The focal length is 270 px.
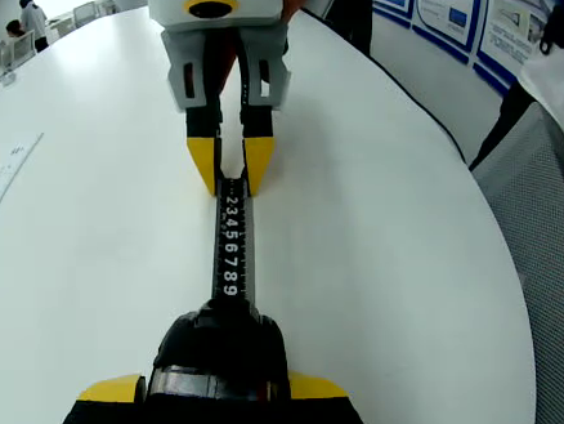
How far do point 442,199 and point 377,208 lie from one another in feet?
0.29

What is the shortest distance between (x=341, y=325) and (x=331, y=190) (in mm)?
114

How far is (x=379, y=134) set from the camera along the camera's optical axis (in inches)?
11.90

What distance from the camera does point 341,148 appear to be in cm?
27.1

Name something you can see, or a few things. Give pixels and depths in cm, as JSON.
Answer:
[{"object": "white desk", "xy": [85, 239], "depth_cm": 17.2}]

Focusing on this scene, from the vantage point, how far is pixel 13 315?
0.12m

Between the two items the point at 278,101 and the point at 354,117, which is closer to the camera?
the point at 278,101

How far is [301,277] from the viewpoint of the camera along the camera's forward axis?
176 mm

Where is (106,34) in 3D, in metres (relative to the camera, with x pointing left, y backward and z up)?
(0.568, -0.675, 0.670)

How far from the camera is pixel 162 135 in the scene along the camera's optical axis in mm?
260

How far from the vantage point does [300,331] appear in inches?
6.03

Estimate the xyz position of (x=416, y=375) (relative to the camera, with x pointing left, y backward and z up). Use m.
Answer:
(-0.095, -0.141, -0.101)

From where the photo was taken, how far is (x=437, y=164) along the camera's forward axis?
11.28 inches

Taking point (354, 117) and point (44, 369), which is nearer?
point (44, 369)

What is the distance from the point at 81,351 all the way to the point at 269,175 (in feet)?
0.65

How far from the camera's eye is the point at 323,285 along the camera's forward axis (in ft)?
0.57

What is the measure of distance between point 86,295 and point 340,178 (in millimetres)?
225

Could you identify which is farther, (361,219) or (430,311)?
(361,219)
